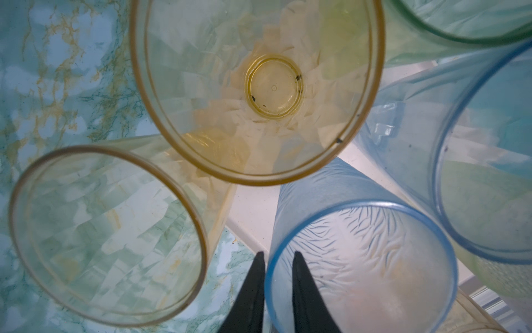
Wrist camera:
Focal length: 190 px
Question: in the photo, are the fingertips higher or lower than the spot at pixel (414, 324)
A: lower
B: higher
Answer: B

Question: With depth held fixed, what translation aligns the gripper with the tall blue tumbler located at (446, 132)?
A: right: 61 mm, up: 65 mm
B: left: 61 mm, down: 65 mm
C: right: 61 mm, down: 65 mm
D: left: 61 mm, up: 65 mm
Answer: A

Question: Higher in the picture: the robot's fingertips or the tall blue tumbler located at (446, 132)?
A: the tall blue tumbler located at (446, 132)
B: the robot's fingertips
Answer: A

